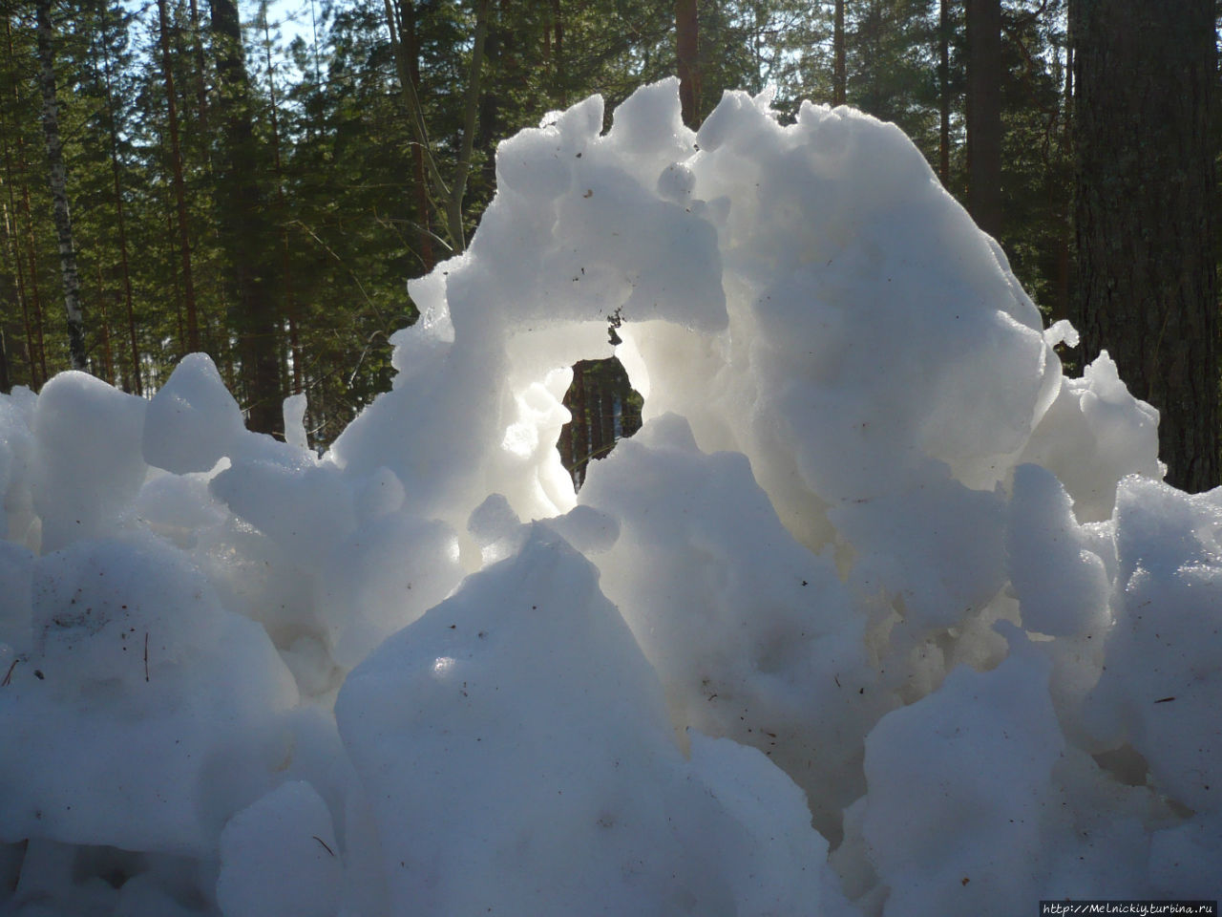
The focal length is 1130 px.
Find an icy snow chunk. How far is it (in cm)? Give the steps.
Location: (736, 609)
Opposite edges: (626, 440), (856, 793)
Span in pixels = sqrt((856 - 626)^2 + (793 - 440)^2) = 421 px
True span: about 40.0 cm
Distance from the camera = focal length * true span / span in pixels = 1130 * 40.0 / 421 = 107.4 cm
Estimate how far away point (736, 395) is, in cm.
111.7
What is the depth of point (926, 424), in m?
1.09
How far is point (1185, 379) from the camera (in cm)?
143.2
